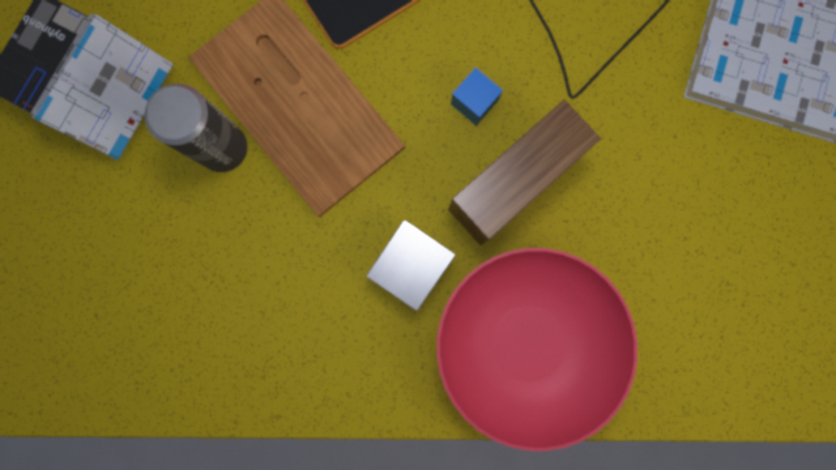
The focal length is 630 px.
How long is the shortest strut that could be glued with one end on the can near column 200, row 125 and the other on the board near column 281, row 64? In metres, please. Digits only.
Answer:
0.005
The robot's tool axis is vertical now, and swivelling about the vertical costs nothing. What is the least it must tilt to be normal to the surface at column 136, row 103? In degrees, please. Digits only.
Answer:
45
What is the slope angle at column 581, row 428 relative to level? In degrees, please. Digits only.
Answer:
68
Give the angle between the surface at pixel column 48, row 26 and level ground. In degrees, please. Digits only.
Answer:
0
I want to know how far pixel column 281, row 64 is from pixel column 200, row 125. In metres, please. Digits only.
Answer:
0.168
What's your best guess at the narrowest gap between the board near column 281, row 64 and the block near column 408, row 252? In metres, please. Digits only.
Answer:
0.063
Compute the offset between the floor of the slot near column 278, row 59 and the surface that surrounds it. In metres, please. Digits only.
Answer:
0.009
